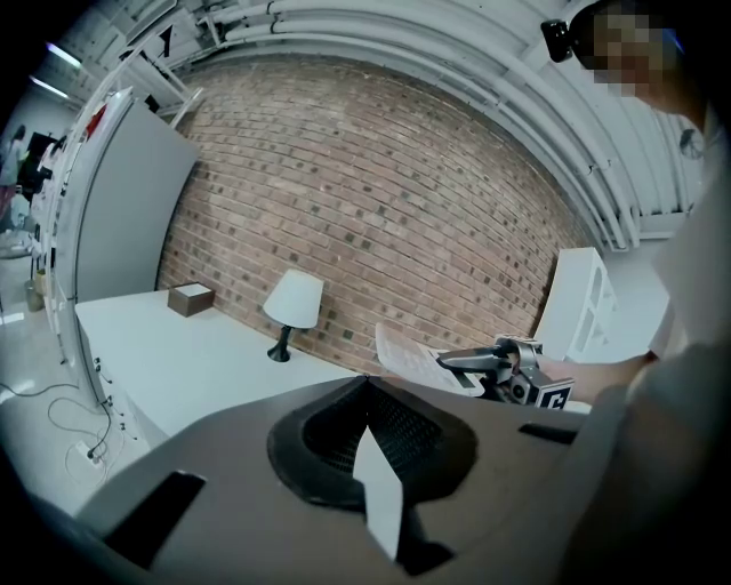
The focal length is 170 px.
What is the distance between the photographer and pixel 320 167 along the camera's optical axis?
0.70 meters

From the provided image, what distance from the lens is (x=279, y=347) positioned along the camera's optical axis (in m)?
0.65

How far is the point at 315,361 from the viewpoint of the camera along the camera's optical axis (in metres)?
0.76

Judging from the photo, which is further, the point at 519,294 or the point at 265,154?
the point at 519,294

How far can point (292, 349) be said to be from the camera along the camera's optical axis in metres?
0.77

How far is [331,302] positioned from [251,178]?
2.450ft

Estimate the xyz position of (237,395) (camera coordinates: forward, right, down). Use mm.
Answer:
(384, -373, 298)

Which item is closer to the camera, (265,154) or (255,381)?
(255,381)

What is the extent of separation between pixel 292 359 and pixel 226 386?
1.052 feet

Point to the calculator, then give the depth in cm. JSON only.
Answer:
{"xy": [402, 358], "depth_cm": 19.2}

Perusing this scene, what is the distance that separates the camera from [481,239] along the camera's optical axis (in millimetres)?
793

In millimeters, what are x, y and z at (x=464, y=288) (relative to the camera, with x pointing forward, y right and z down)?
(812, 497, -21)

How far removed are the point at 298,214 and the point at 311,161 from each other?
0.905ft

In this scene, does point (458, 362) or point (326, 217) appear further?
point (326, 217)

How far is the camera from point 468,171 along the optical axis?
2.452 ft

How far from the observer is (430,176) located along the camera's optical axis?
738mm

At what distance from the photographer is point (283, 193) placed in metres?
0.70

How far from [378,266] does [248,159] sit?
2.922ft
